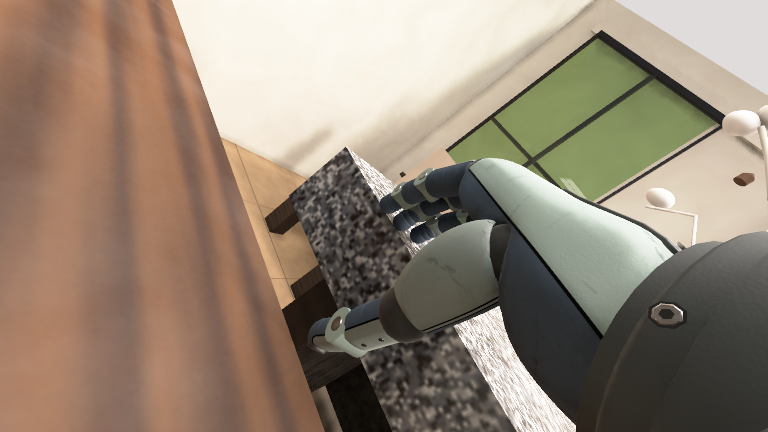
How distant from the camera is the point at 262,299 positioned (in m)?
0.13

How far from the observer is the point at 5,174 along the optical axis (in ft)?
0.26

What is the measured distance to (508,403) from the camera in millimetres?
152

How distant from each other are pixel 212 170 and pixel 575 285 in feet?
0.54

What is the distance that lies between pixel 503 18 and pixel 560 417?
8.579 feet

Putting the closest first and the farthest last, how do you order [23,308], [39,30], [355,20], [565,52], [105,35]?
[23,308]
[39,30]
[105,35]
[355,20]
[565,52]

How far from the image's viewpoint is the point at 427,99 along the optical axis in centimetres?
248.1

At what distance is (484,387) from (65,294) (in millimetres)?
163

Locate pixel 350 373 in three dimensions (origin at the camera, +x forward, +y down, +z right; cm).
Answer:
(118.2, 63.8, -13.6)

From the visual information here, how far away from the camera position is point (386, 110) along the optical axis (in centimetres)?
235.1

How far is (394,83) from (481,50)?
78.7 cm

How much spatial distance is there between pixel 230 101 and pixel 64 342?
6.330ft

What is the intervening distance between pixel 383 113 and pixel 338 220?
2315 millimetres

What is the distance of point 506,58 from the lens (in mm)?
2542

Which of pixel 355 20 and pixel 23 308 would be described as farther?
pixel 355 20

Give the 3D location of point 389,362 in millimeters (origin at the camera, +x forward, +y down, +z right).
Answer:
(167, 84, 3)

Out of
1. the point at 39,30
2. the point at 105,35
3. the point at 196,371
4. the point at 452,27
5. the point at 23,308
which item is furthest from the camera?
the point at 452,27

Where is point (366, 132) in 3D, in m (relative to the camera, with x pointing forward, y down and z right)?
(2.449, -0.701, -0.147)

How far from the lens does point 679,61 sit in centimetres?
214.9

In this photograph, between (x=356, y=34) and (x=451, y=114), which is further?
(x=451, y=114)

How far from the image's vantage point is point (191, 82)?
19.1 cm

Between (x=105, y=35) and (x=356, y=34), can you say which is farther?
(x=356, y=34)

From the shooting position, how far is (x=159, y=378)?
8.0cm
